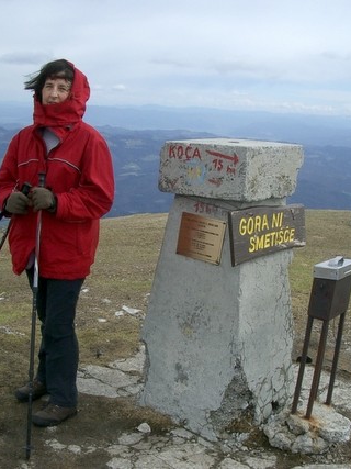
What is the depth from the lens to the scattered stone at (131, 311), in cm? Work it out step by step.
Opposite edges: (121, 308), (142, 313)
True span parallel to the image plane ~ 37.5 cm
Apparent span = sqrt((142 - 121)**2 + (313 - 308)**2) = 22 px
Focal length ~ 580 px
Depth = focal length * true span / apparent span = 580 * 37.5 / 22 = 988.6 cm
